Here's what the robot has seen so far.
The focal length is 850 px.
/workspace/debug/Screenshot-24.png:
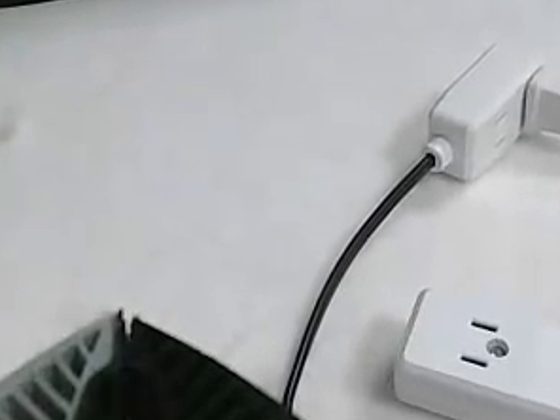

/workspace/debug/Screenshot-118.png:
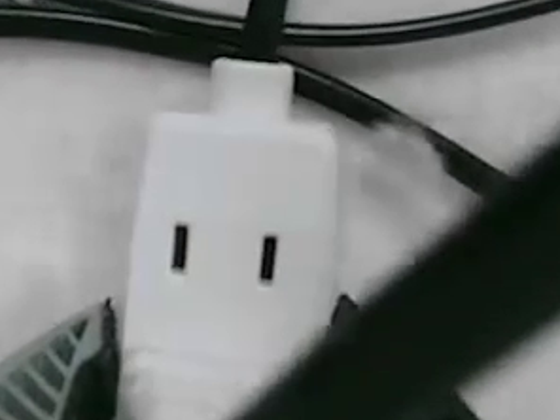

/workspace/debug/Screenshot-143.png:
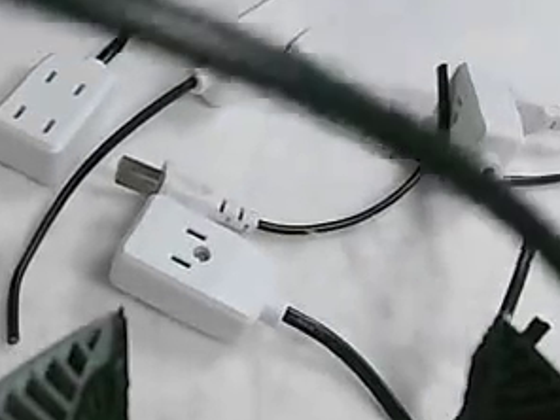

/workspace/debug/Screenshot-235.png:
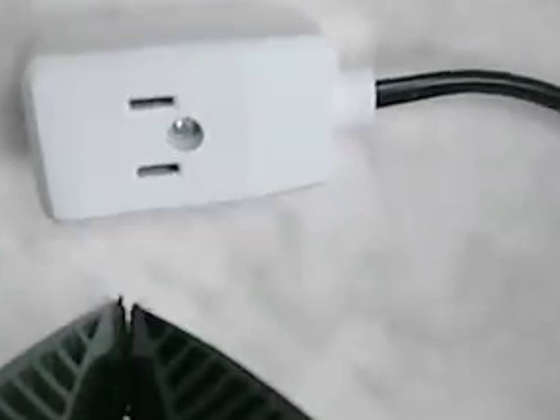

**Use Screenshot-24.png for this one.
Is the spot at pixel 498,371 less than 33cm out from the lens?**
yes

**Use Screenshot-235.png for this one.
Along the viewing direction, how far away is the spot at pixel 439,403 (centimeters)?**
about 20cm

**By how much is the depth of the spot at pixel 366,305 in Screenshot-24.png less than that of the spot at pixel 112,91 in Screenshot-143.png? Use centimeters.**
5cm

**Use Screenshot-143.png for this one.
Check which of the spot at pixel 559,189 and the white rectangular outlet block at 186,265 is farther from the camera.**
the spot at pixel 559,189

